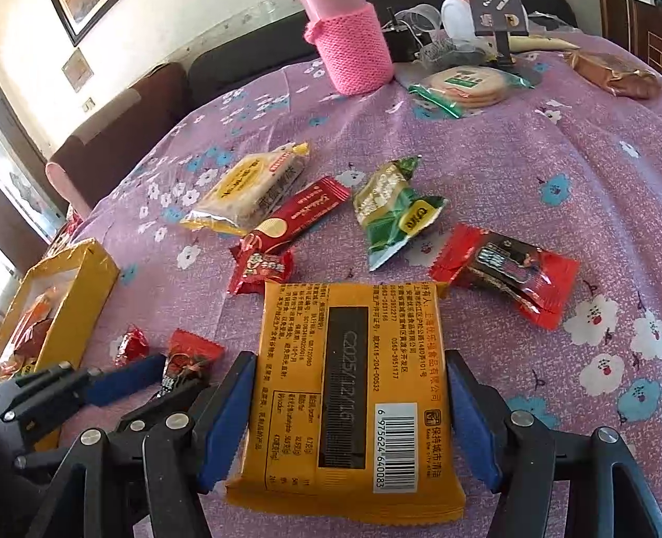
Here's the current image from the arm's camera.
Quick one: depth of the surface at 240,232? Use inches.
8.4
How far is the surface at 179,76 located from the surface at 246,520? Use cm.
201.3
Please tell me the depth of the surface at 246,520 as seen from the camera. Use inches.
4.1
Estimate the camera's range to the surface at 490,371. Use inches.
4.4
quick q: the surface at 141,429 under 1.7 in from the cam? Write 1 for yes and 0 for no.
0
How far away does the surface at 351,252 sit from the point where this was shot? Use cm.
18.2
